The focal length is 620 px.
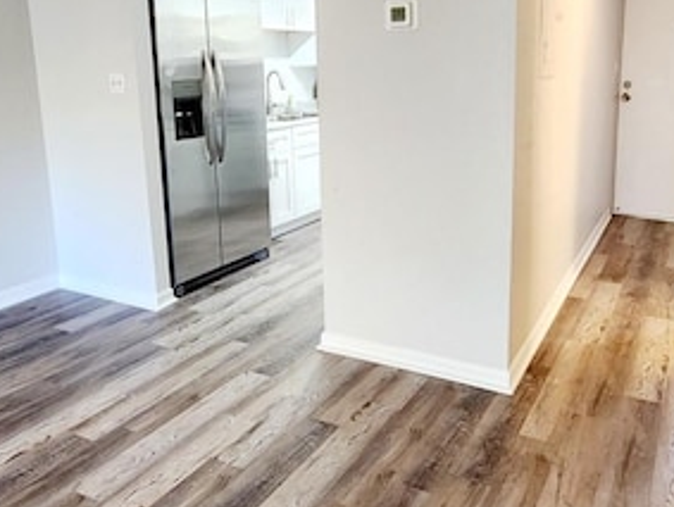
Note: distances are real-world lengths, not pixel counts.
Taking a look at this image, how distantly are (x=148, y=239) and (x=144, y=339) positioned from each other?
605 mm

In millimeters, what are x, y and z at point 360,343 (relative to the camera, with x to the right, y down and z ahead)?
(120, 408, 2975)

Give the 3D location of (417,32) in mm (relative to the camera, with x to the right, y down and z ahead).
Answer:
(328, -898, 2383)

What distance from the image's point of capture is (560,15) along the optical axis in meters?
2.82

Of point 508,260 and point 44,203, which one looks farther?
point 44,203

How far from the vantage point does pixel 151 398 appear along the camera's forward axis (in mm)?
2735

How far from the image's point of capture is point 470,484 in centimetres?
211

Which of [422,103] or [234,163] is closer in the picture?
[422,103]

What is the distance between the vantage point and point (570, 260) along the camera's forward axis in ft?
12.2

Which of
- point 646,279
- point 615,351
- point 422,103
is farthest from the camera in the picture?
point 646,279

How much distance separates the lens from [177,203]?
374 centimetres

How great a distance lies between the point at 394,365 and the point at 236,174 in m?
1.89

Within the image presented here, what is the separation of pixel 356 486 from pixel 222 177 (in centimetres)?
243

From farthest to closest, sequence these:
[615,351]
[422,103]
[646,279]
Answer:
[646,279]
[615,351]
[422,103]

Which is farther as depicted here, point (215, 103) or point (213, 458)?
point (215, 103)

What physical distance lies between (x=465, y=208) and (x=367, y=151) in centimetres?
50

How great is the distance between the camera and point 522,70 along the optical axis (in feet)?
7.61

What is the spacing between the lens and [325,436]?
2.41 metres

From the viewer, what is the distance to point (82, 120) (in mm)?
3629

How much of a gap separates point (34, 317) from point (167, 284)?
740 mm

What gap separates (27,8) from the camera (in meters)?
3.58

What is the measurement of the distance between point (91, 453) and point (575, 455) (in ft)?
5.70

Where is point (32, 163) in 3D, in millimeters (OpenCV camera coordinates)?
(-1845, -574, 3805)
